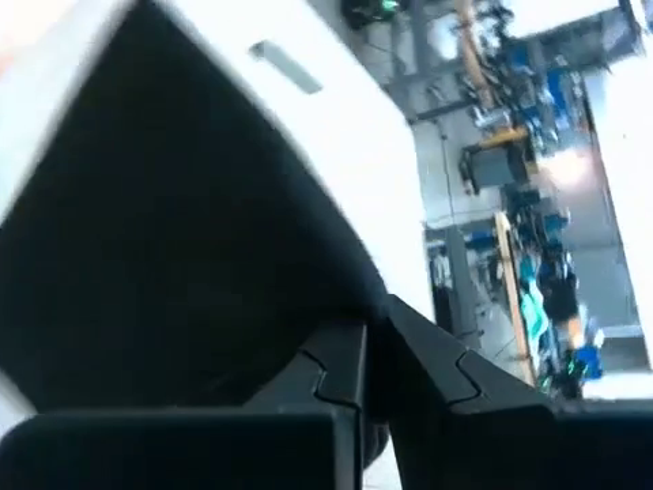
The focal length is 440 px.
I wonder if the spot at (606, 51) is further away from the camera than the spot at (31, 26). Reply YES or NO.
YES

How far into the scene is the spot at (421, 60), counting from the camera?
Maybe 3.58 m.

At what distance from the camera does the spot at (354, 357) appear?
About 0.07 m.

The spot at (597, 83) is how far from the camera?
Roughly 3.47 m from the viewpoint.

